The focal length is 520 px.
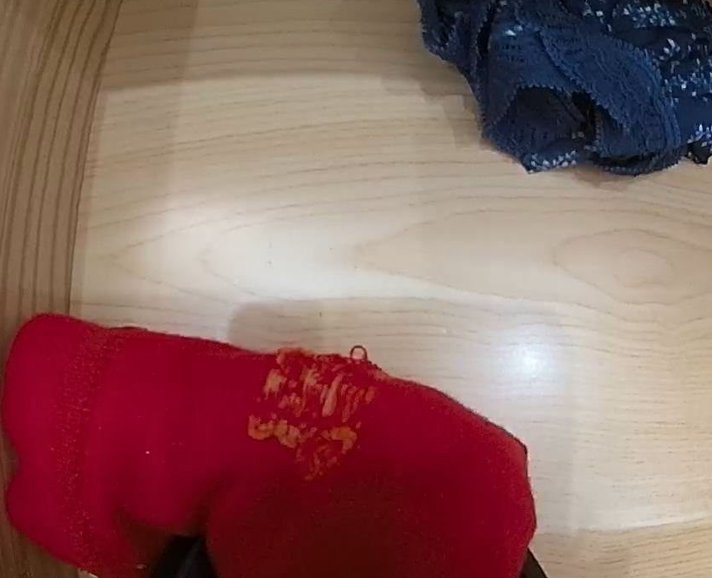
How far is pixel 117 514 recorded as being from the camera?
0.303ft

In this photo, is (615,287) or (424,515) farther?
(615,287)

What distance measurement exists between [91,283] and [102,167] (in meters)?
0.036

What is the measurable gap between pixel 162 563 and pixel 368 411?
0.160 ft

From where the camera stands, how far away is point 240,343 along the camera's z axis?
13.5 centimetres

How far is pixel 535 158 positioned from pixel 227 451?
4.40 inches

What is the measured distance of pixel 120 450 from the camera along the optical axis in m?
0.092

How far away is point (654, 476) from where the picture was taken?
0.132 m

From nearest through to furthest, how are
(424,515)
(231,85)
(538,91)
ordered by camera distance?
(424,515) → (538,91) → (231,85)

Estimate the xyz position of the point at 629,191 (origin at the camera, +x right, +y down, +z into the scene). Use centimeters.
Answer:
(8.3, -3.3, 14.3)

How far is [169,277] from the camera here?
0.447 ft

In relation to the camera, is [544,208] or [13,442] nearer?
[13,442]

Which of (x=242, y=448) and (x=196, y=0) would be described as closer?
(x=242, y=448)

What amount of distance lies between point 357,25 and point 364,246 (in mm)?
73

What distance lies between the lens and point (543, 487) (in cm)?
13.1

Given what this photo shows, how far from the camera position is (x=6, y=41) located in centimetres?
9.5

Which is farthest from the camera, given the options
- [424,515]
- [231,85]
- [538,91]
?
[231,85]

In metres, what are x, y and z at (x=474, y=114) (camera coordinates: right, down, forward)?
(0.034, -0.052, 0.145)

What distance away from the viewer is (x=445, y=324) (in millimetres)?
137

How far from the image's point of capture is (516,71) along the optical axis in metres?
0.118

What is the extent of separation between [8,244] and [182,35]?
0.284ft

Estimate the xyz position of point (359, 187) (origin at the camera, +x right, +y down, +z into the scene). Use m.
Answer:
(0.001, -0.028, 0.141)

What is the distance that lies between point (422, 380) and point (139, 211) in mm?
92
